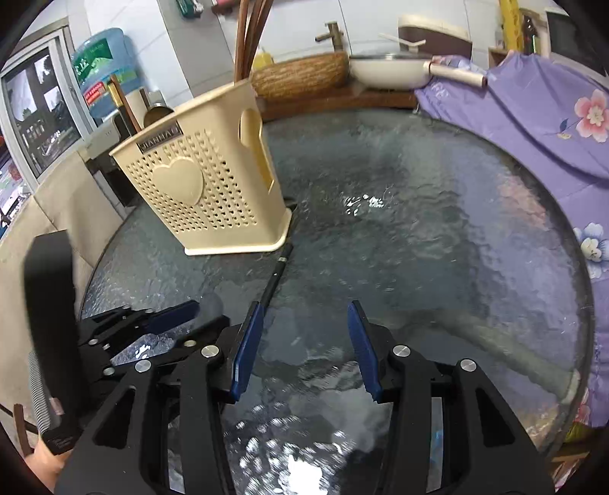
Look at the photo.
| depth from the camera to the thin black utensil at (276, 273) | 215 mm. |
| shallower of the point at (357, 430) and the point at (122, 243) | The point at (357, 430). |
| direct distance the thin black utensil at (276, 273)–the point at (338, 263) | 57 mm. |
